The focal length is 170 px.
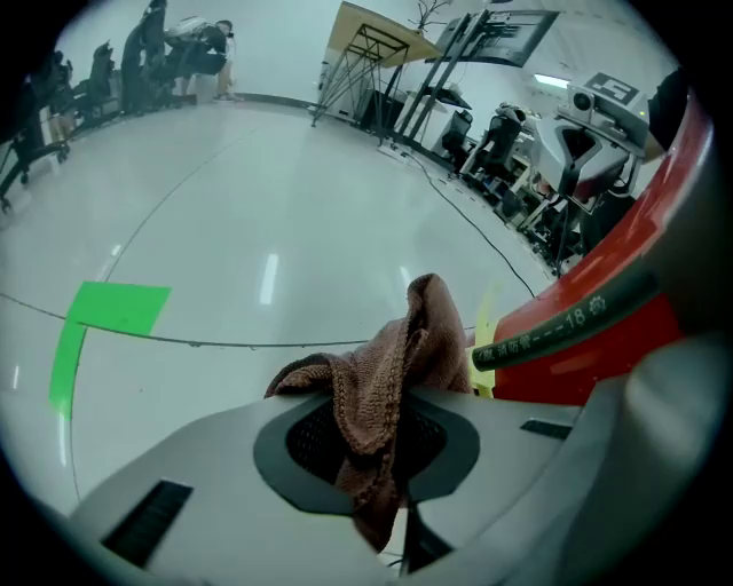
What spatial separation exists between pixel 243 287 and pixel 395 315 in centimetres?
14.9

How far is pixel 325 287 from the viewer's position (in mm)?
167

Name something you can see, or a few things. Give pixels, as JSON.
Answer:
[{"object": "cylinder", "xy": [619, 286]}, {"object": "brown cloth", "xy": [384, 377]}]

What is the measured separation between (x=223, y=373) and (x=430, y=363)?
0.14 m

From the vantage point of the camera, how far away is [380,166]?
480mm

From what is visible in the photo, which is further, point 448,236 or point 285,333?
point 448,236

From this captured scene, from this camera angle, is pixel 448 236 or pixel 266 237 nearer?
pixel 266 237

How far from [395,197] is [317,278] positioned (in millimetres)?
293

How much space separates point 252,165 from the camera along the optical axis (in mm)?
263

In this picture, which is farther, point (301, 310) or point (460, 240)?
point (460, 240)

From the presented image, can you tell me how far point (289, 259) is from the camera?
171 mm

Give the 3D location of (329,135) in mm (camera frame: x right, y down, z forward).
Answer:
(-131, -623, 569)

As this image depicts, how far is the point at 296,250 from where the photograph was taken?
7.13 inches

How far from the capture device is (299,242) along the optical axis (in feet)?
0.62

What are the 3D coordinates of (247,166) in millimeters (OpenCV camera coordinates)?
(-218, -232, 257)

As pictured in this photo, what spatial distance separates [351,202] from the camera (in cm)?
27.8

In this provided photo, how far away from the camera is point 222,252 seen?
0.15m

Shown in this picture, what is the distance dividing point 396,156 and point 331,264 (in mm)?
801
